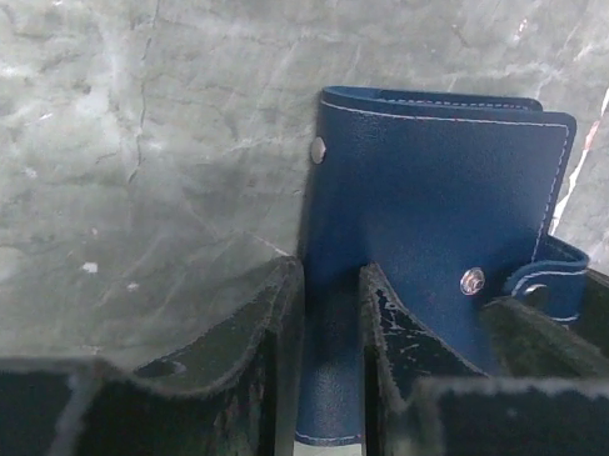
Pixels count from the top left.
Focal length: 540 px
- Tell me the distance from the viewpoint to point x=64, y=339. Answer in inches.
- 5.4 inches
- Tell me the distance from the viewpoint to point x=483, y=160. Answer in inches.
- 5.6 inches
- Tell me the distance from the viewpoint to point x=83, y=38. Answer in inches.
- 4.5 inches
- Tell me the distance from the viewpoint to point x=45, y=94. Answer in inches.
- 4.6 inches
